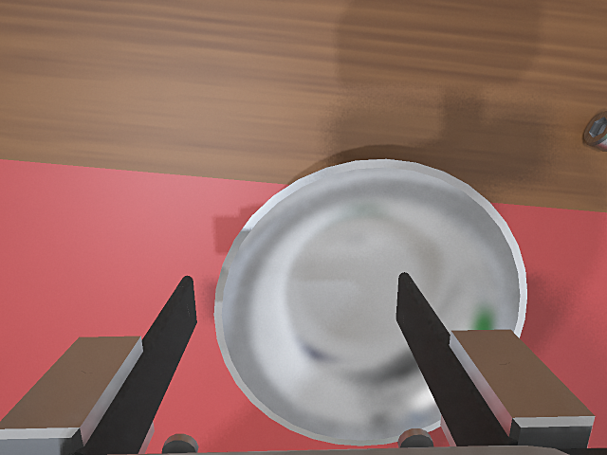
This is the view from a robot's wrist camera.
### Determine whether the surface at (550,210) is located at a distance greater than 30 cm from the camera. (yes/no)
No

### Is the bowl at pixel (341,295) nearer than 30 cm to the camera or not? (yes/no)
Yes

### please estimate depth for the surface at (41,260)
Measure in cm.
Approximately 18.0 cm

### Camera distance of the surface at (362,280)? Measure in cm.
Approximately 18.3 cm

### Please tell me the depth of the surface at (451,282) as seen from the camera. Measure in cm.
Approximately 18.2 cm

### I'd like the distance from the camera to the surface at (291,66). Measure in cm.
Approximately 16.2 cm

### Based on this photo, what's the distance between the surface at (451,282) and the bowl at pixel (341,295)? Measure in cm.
Approximately 5.0 cm

